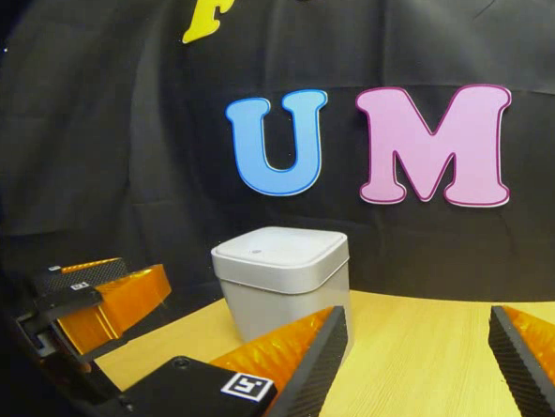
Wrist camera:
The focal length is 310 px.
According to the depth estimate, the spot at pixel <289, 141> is 80 cm from the camera.
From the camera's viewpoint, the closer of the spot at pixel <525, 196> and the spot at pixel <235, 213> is the spot at pixel <525, 196>.
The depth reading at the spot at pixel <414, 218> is 66 cm.
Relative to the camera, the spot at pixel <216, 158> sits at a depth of 93 cm.
